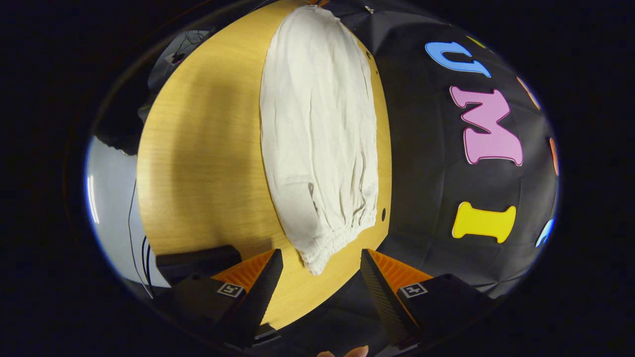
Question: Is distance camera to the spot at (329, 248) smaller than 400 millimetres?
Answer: yes

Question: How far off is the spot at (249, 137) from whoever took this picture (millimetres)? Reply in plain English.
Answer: Approximately 129 millimetres.

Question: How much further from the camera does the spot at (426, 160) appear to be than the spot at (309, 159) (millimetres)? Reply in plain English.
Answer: Roughly 442 millimetres.

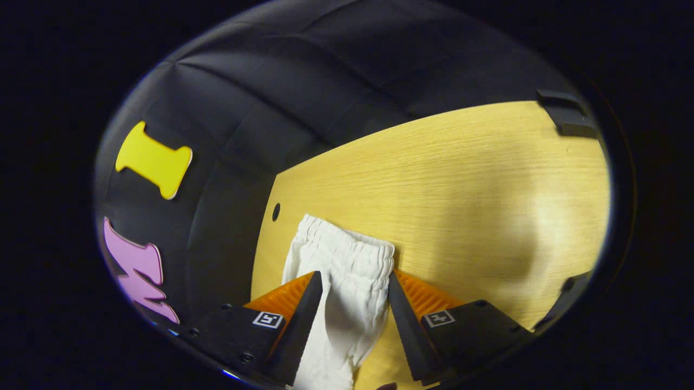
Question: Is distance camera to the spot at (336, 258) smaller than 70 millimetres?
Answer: no

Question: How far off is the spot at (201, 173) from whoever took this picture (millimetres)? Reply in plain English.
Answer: Approximately 424 millimetres.

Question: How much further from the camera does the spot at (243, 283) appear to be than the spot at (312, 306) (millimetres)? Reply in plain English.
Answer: Roughly 374 millimetres.

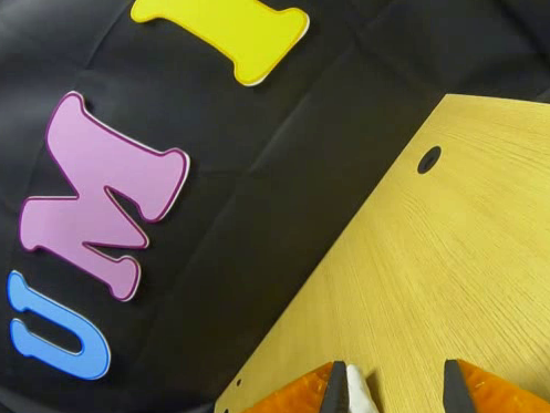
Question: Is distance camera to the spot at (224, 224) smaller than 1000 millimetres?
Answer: yes

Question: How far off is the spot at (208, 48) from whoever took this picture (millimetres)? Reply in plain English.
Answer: Approximately 556 millimetres.

